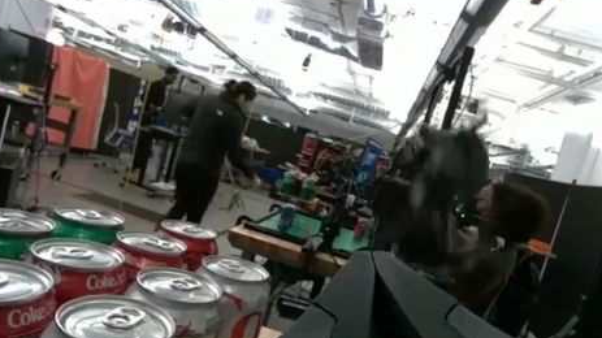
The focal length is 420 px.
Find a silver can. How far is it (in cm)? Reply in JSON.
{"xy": [181, 291], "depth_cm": 26.2}
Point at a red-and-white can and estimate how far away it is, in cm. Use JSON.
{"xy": [82, 264], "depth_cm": 25.5}
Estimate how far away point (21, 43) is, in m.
3.611
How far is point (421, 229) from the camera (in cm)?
46.9
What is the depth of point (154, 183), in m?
5.277
